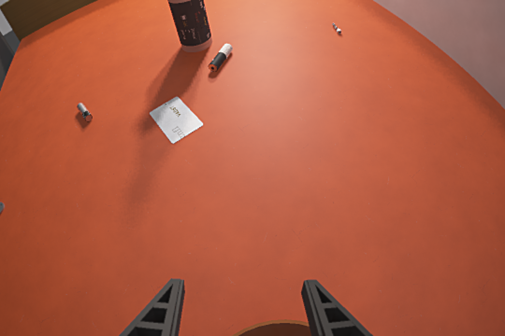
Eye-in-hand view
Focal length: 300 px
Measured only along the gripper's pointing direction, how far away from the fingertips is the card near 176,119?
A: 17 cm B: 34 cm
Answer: B
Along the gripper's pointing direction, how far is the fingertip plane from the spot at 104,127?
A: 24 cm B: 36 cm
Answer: B
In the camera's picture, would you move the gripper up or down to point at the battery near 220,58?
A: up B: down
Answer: A
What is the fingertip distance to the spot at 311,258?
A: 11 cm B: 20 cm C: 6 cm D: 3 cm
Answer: B
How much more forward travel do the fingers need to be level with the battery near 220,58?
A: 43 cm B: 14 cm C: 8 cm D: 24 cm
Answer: A
